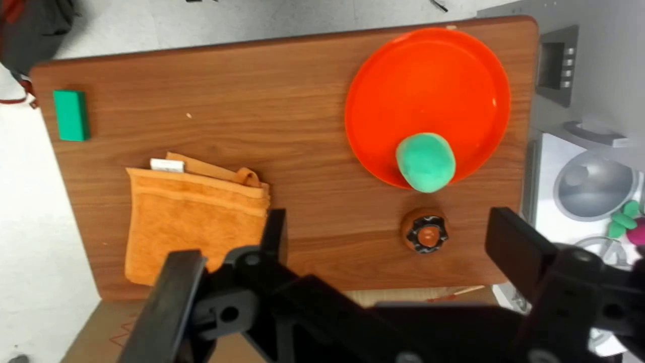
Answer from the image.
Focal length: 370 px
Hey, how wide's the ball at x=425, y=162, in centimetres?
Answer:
7 cm
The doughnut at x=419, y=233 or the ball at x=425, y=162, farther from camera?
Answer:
the doughnut
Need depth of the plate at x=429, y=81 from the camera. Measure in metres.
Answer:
0.43 m
